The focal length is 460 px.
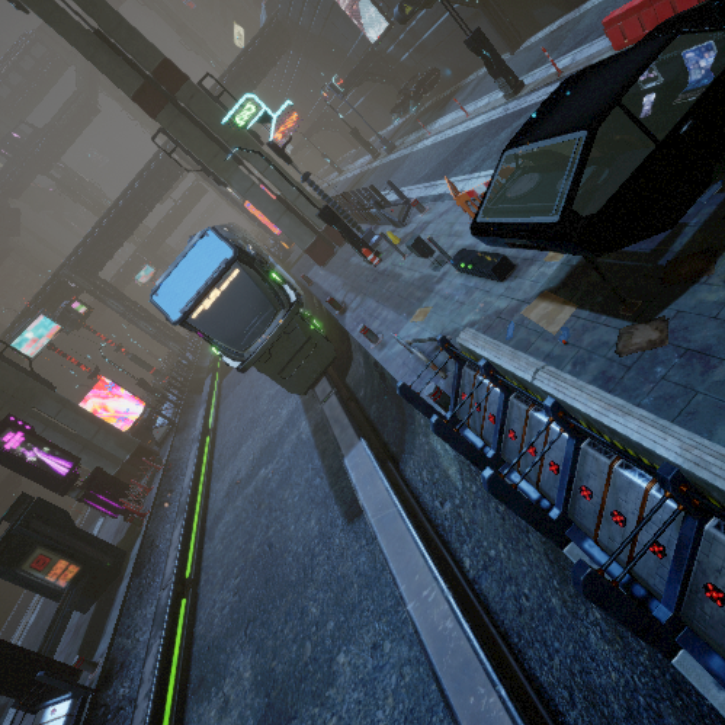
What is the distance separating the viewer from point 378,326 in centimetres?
1192

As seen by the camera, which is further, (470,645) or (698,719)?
(470,645)

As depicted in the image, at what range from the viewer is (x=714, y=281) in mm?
5094

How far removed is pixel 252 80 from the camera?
3680 centimetres

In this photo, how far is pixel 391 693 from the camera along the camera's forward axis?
21.2 feet

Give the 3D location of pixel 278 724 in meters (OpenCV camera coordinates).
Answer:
(-1.33, 5.70, 7.74)

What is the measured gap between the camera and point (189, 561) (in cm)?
1415

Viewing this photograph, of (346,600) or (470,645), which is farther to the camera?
(346,600)

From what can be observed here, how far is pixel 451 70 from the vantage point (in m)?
25.7

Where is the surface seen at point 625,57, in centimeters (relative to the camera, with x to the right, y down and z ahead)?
(265, -309, 448)

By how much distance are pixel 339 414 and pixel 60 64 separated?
3764 inches

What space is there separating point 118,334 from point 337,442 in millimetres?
70830

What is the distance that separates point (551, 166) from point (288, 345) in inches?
354

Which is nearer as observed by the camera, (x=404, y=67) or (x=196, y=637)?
(x=196, y=637)

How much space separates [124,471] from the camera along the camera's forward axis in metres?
22.2

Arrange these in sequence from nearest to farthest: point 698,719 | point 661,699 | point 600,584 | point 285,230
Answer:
point 600,584 → point 698,719 → point 661,699 → point 285,230

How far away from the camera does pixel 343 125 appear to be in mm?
46144

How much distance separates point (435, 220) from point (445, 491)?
8884 mm

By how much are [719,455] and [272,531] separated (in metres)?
10.5

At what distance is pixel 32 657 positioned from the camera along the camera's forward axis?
12.1 metres

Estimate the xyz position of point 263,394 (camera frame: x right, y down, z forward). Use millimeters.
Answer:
(-4249, 1309, 20220)

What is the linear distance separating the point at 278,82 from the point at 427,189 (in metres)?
42.6

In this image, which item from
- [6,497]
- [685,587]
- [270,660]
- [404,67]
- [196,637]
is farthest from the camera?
[6,497]
